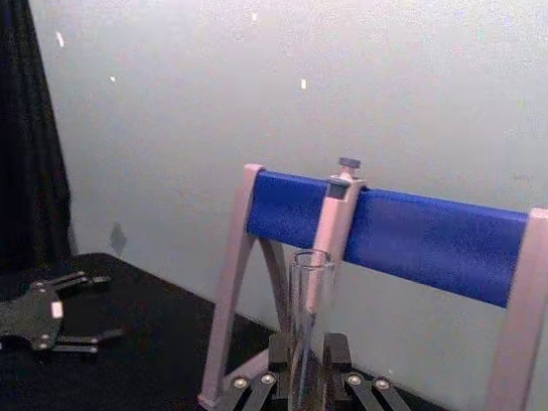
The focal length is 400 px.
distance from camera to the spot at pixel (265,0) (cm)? 50.5
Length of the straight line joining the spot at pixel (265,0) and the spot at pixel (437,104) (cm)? 25.8
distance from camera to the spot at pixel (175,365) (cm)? 51.8
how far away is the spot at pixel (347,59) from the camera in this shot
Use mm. 449
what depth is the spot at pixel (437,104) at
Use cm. 39.5
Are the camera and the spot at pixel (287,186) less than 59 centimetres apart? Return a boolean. True
